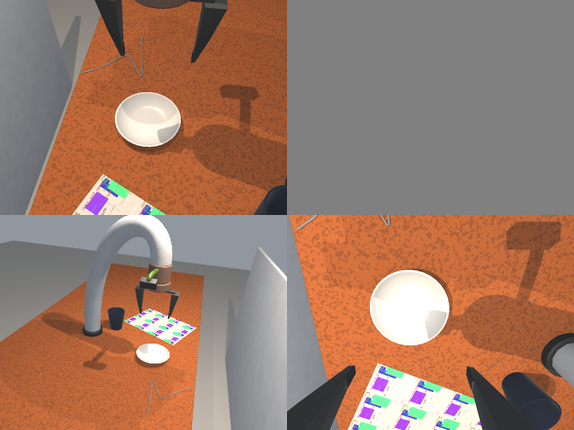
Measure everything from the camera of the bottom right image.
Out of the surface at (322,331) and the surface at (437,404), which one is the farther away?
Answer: The surface at (437,404) is further.
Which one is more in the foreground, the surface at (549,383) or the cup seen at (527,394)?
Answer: Pretty sure it's the cup seen at (527,394).
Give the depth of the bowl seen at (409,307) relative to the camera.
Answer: Depth: 342mm.
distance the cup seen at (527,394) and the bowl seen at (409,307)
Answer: 253mm
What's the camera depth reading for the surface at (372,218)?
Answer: Depth: 291mm.
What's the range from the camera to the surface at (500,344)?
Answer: 384mm from the camera.
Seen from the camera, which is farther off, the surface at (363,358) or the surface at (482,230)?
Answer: The farther one is the surface at (363,358).
